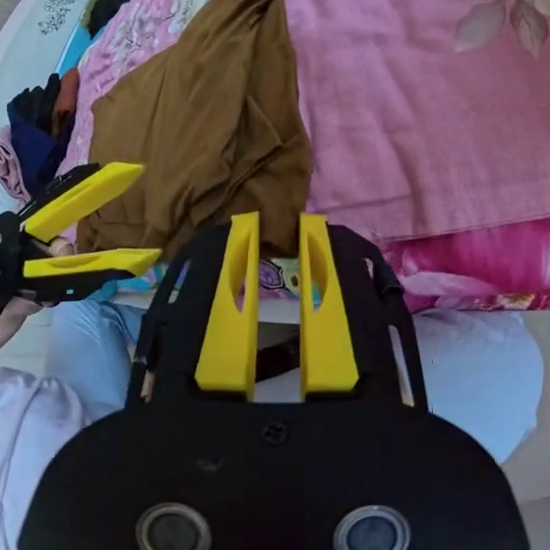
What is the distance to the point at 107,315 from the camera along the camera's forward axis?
0.65m

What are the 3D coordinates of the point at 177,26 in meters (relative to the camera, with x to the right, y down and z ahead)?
(-0.176, -0.424, 0.331)

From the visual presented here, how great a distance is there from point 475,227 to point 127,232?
0.40m

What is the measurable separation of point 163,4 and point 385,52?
1.842 ft

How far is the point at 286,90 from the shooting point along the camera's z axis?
0.19m

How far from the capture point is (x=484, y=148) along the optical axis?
0.413ft

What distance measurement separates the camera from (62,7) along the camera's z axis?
87.0 cm

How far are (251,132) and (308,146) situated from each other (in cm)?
5.5

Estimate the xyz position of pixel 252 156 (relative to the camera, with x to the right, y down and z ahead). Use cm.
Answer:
(-1.8, -9.3, 20.4)

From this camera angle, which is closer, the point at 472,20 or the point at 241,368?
the point at 241,368

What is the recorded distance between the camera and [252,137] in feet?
0.67

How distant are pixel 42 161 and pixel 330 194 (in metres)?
0.89

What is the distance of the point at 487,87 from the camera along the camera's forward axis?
11.5 cm

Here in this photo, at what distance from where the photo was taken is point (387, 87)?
0.497ft

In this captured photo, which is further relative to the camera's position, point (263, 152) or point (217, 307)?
point (263, 152)

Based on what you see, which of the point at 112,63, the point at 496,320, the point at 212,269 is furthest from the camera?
the point at 112,63

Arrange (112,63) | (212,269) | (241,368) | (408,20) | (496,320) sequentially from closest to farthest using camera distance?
(241,368) < (212,269) < (408,20) < (496,320) < (112,63)

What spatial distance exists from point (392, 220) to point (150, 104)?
0.36 metres

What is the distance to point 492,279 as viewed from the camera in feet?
0.50

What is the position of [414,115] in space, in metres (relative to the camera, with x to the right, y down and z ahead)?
(0.093, -0.099, 0.145)

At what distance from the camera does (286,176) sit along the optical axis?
0.20 meters

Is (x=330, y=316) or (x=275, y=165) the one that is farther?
(x=275, y=165)

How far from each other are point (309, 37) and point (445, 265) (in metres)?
0.22
